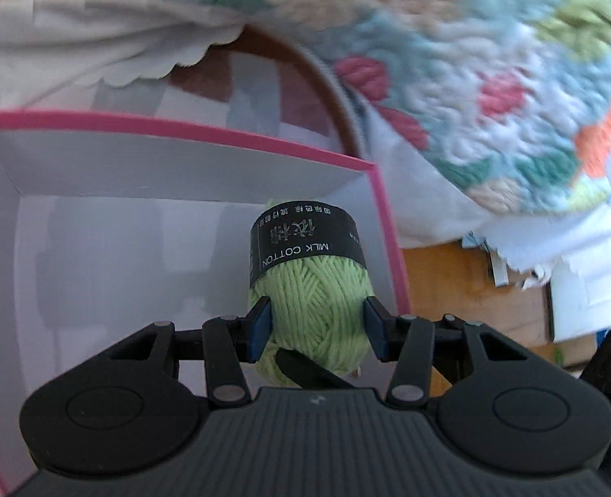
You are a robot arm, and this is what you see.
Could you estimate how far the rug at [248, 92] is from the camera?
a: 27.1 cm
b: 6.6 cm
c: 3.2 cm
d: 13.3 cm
a
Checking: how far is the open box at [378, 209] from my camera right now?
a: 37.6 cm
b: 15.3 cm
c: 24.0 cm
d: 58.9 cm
c
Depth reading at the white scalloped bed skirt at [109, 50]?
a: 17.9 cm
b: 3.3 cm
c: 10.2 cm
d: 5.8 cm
a
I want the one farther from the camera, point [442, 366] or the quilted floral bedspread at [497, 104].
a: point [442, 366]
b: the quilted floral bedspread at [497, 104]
b
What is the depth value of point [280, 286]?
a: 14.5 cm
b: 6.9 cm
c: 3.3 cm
a
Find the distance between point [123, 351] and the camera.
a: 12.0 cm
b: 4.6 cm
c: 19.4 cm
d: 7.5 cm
d
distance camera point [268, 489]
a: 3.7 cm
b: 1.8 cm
a
